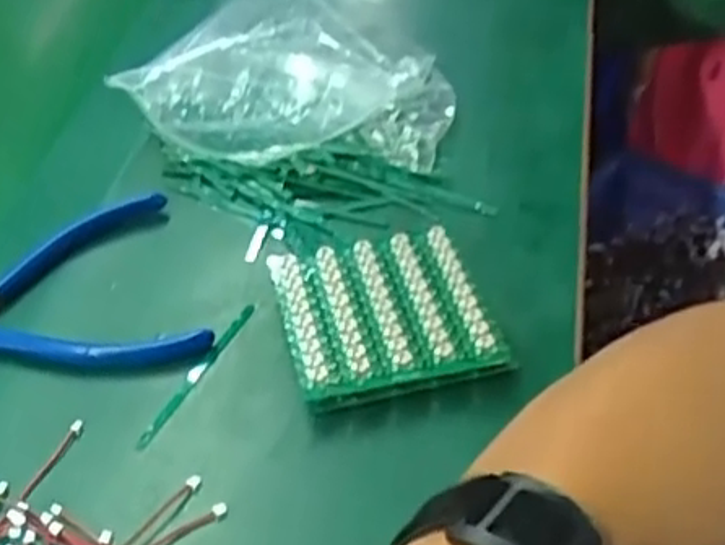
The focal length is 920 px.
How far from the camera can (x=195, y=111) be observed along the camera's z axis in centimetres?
54.1

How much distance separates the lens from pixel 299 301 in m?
0.415

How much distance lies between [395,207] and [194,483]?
7.25 inches

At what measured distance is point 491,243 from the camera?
0.450 meters

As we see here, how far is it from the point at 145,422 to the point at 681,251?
0.695m

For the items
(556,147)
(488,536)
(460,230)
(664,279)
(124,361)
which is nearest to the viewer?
(488,536)

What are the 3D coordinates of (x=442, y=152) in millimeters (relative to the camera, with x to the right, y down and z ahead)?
(43, -66, 503)

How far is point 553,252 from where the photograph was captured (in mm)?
455

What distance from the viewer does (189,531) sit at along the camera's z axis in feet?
1.162

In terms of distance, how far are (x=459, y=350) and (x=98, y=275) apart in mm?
190

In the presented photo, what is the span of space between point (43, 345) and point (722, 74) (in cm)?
106.0

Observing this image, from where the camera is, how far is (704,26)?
111.0 cm

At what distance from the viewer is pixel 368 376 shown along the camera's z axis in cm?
38.7

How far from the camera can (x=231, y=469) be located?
0.376 meters

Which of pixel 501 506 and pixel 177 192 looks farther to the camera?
pixel 177 192

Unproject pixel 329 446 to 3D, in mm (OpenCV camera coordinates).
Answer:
(-14, 73, 394)

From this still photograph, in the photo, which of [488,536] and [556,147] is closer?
[488,536]

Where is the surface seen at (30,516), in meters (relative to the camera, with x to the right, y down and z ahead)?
(-0.130, 0.095, 0.356)

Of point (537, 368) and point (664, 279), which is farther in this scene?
point (664, 279)

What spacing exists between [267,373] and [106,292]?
0.353 feet

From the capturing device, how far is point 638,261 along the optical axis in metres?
0.952

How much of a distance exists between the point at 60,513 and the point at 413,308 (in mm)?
170

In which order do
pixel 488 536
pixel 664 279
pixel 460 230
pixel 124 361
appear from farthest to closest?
1. pixel 664 279
2. pixel 460 230
3. pixel 124 361
4. pixel 488 536
